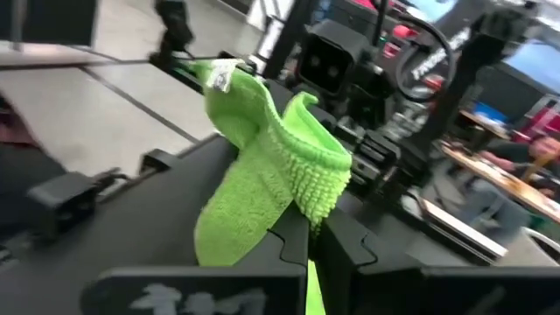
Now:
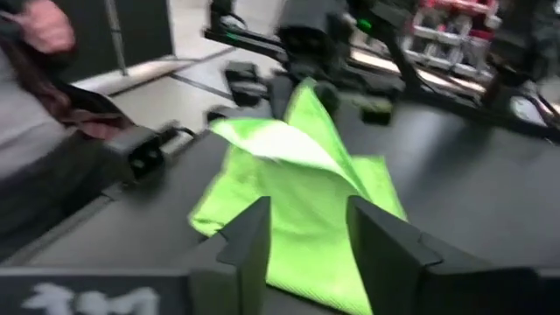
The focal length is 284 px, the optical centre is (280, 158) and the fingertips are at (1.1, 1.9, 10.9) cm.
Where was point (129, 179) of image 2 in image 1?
[46, 232]
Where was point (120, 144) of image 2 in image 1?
[49, 196]
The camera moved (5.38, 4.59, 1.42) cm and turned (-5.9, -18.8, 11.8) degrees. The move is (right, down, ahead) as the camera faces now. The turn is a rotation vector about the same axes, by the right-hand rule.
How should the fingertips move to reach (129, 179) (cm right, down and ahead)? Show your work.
In image 1: (46, 232)
Lens distortion: small
Corrected for the turn = (46, 232) rotated by (5.9, 18.8, -11.8) degrees = (188, 221)
Disparity in x = 188 − 129 = 59 px
Pixels from centre = 188 − 280 = -92 px
Depth = (focal length × move right − pixels from centre × move ahead) / disparity = (284 × 5.38 − (-92) × 1.42) / 59 = (1527.92 − (-130.64)) / 59 = 1658.56 / 59 = 28.1 cm
Right of the camera ≈ -15.1 cm
Down from the camera ≈ 2.1 cm
From the fingertips = (right, down, depth) − fingertips = (-15.1, 2.1, 28.1) − (1.1, 1.9, 10.9) = (-16.2, 0.2, 17.2) cm
Between the fingers? no
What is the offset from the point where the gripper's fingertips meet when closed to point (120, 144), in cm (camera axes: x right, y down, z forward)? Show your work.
In image 1: (49, 196)
Lens distortion: small
Corrected for the turn = (49, 196) rotated by (5.9, 18.8, -11.8) degrees = (183, 192)
Disparity in x = 183 − 120 = 63 px
Pixels from centre = 183 − 280 = -97 px
Depth = (focal length × move right − pixels from centre × move ahead) / disparity = (284 × 5.38 − (-97) × 1.42) / 63 = (1527.92 − (-137.74)) / 63 = 1665.66 / 63 = 26.4 cm
Right of the camera ≈ -15.0 cm
Down from the camera ≈ -1.3 cm
From the fingertips = (right, down, depth) − fingertips = (-15.0, -1.3, 26.4) − (1.1, 1.9, 10.9) = (-16.1, -3.2, 15.5) cm
Between the fingers? no
